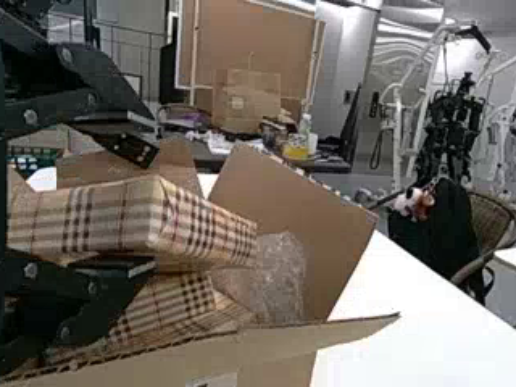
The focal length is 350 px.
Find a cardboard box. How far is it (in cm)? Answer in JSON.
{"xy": [245, 100], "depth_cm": 183.3}
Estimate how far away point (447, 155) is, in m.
3.085
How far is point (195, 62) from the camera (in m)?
3.224
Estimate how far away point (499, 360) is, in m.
0.354
